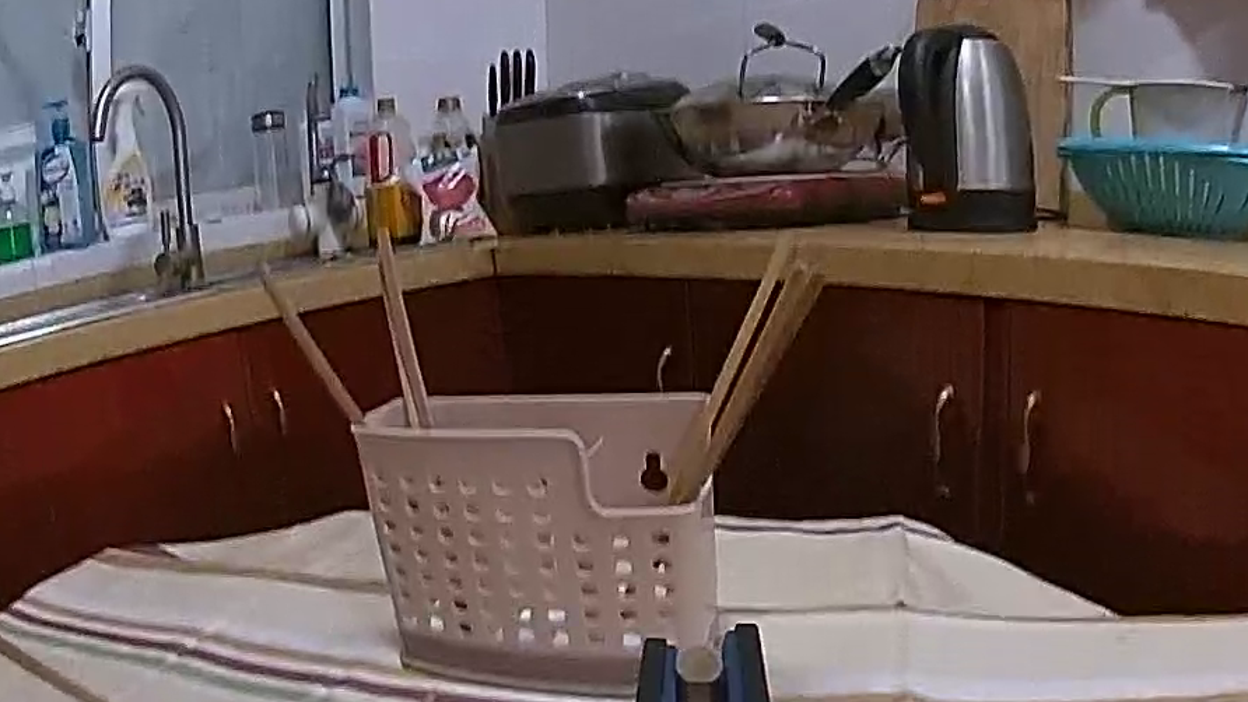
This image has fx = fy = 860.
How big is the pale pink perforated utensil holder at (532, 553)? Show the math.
Physical span ≈ 15.5 cm
Edges: (533, 397), (537, 685)
Span in the image = sqrt((537 - 533)^2 + (685 - 397)^2) = 288 px
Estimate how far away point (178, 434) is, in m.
0.848
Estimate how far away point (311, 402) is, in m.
0.973
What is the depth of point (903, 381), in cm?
76.3
